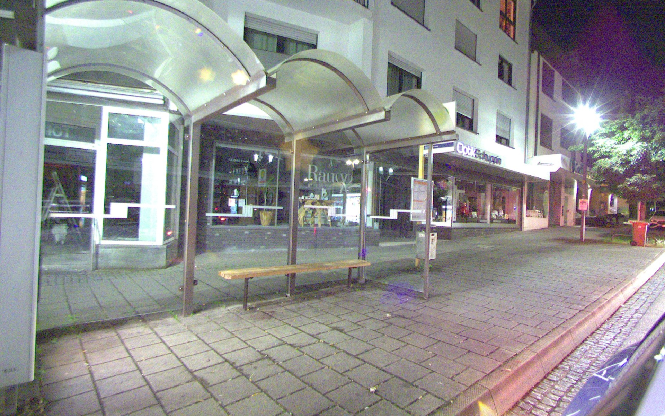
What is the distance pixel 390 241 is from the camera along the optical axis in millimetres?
11129

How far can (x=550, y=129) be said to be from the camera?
2021 cm

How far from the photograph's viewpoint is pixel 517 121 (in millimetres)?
17649

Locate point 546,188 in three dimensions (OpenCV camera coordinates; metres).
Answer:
(13.67, -0.93, 21.53)

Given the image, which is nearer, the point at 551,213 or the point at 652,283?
the point at 652,283

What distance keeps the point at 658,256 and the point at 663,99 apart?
7336mm

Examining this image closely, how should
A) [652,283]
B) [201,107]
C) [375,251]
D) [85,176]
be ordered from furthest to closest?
[85,176] → [375,251] → [652,283] → [201,107]

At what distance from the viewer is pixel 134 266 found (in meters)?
6.57

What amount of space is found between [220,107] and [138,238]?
179 inches

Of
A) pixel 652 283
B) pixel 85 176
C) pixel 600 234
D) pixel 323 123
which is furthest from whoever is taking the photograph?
pixel 600 234

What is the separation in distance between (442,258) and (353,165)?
5514 mm

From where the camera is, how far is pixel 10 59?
2098 millimetres

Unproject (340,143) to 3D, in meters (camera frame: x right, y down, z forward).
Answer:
(0.38, -1.74, 10.24)

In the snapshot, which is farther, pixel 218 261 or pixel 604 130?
pixel 604 130

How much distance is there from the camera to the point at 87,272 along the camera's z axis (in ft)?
20.0

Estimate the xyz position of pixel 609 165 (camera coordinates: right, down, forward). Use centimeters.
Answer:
(1149, -152, 1404)

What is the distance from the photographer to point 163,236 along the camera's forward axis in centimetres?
778

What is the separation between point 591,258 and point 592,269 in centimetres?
211

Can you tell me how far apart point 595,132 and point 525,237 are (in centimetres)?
602

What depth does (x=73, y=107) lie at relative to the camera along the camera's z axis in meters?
7.05

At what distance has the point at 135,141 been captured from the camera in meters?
6.69

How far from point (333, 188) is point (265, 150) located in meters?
6.08
